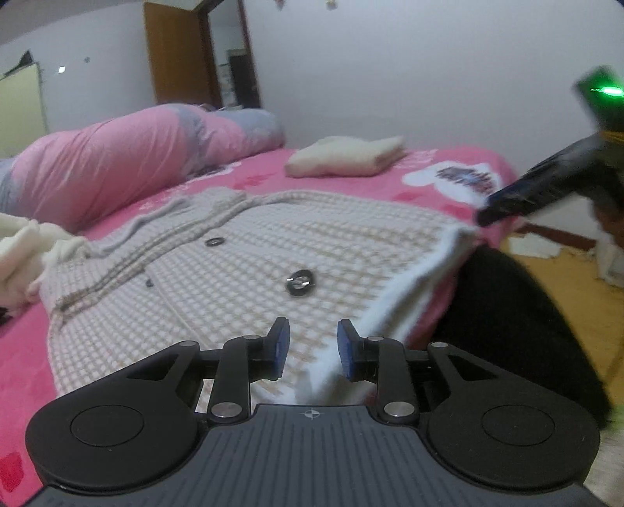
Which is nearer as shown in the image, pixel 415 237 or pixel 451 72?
pixel 415 237

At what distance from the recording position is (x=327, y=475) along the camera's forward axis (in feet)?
0.139

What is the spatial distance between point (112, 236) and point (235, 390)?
518mm

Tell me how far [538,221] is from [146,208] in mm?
1672

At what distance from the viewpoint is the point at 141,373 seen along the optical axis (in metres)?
0.073

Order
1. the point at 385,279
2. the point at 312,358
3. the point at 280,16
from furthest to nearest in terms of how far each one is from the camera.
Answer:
the point at 280,16 > the point at 385,279 > the point at 312,358

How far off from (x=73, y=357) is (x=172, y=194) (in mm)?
650

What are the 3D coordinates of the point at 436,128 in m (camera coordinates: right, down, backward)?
(0.632, -0.652, -1.303)

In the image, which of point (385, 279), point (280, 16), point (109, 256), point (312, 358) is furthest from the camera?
point (280, 16)

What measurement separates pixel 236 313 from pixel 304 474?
199 millimetres

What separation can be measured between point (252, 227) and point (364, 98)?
143.4cm

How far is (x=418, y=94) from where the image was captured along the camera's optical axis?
4.184 feet

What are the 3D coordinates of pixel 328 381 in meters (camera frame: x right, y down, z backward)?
(0.010, 0.078, -0.169)

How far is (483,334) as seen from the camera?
9.02 inches

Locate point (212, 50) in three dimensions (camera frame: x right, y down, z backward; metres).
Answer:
(-0.990, -2.005, -2.214)

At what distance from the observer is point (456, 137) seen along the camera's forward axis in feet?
4.107

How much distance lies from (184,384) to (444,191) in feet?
1.556

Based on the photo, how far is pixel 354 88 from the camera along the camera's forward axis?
4.887 ft

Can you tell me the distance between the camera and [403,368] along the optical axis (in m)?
0.079

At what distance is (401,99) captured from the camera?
1.345 meters

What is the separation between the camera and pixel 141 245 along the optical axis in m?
0.375

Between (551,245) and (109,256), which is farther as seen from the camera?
(551,245)

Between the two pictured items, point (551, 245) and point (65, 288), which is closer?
point (65, 288)
